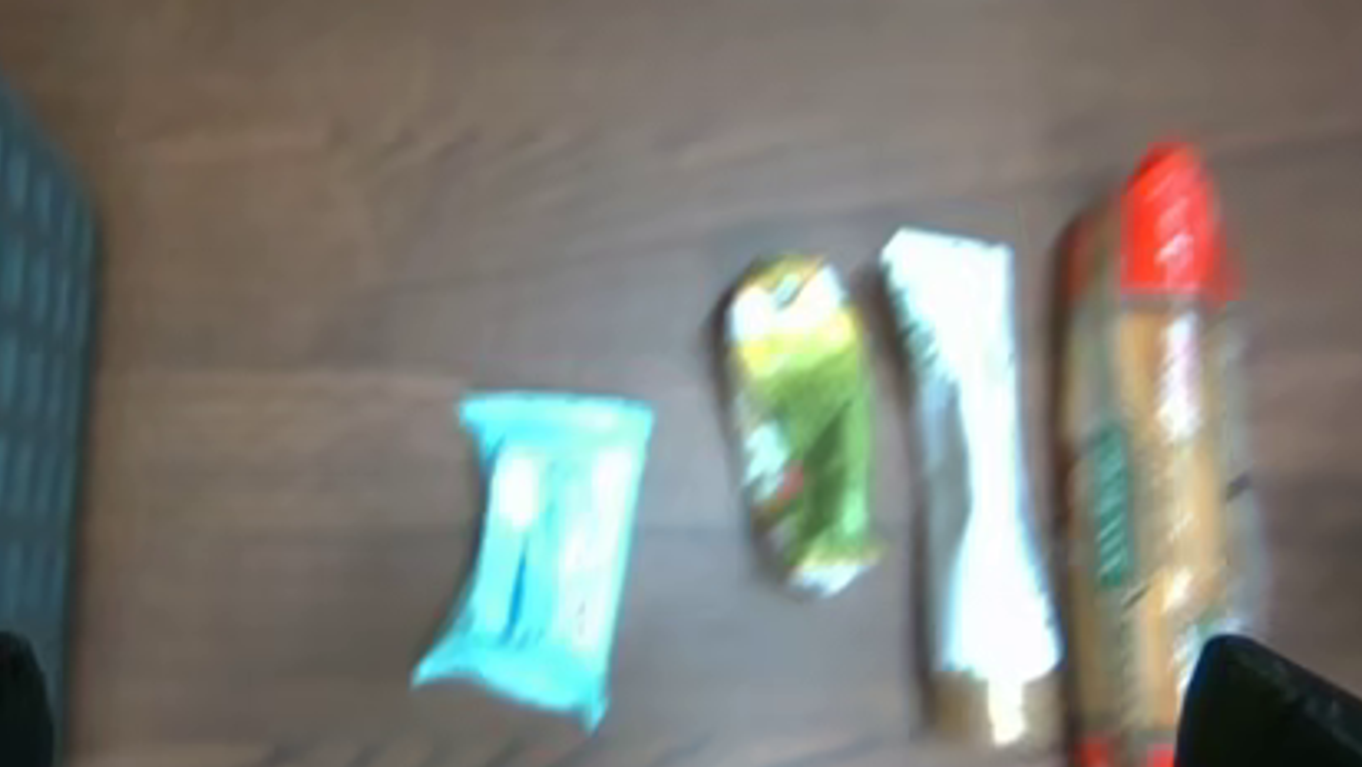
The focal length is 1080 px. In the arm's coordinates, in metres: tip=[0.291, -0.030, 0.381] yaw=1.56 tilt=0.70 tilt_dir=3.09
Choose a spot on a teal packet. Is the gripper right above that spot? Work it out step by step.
Teal packet: at (520, 646)
Spot straight below the gripper: (556, 608)
Gap right in the image: about -0.015 m
Gap up in the image: about -0.015 m
Image right, in the arm's axes = (cos(yaw), sin(yaw)) = (cos(1.56), sin(1.56)) = (0.011, 1.000)
Image up, in the arm's axes = (-sin(yaw), cos(yaw)) = (-1.000, 0.011)
Move = gap right * image right + gap up * image up = -0.015 * (0.011, 1.000) + (-0.015) * (-1.000, 0.011) = (0.015, -0.015) m
Goal = tip + move = (0.291, -0.030) + (0.015, -0.015) = (0.306, -0.045) m
Length of the move = sqrt(0.015^2 + (-0.015)^2) = 0.021 m
Lined up (within 0.02 m)? 0.021 >= 0.02, so no
